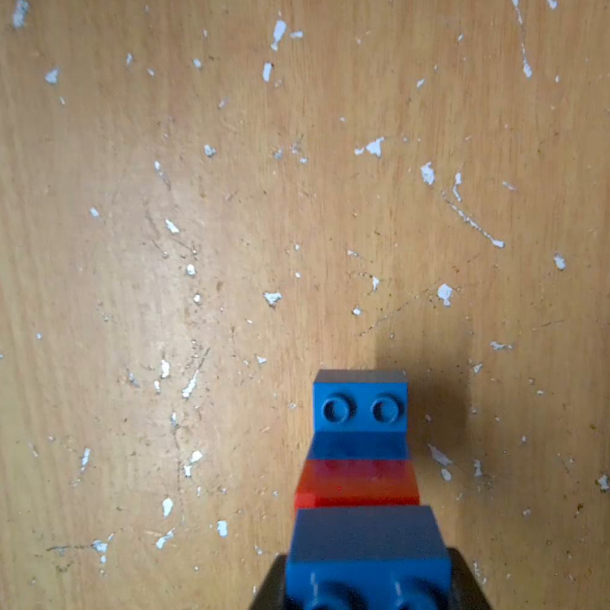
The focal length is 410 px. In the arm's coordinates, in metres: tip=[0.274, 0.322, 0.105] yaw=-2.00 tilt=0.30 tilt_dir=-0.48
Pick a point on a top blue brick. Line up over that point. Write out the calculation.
Top blue brick: pixel (361, 399)
Going straight down, the gripper lands at: (356, 575)
Gap right in the picture ≈ 0.002 m
Gap up in the picture ≈ 0.027 m
Picture right, in the arm's axes = (cos(yaw), sin(yaw)) = (cos(-2.00), sin(-2.00)) = (-0.416, -0.909)
Picture up, in the arm's axes = (-sin(yaw), cos(yaw)) = (0.909, -0.416)
Move = gap right × picture right + gap up × picture up = 0.002 × (-0.416, -0.909) + 0.027 × (0.909, -0.416) = (0.024, -0.013) m
New position = tip + move = (0.274, 0.322) + (0.024, -0.013) = (0.298, 0.309) m
Length of the move = √(0.024² + (-0.013)²) = 0.027 m
Lined up before the move (within 0.02 m)? 0.027 ≥ 0.02, so no
